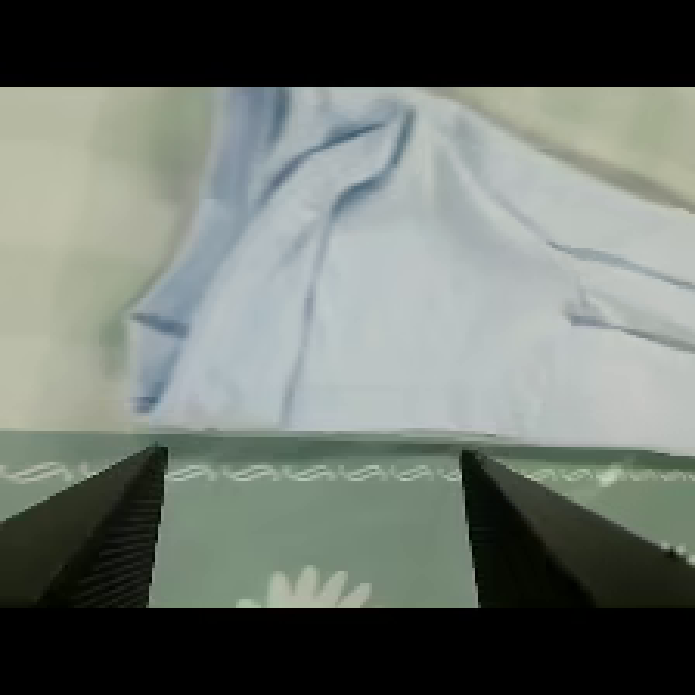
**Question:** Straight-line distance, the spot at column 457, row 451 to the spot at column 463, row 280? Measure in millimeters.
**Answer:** 103

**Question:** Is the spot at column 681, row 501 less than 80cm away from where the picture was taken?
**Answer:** yes

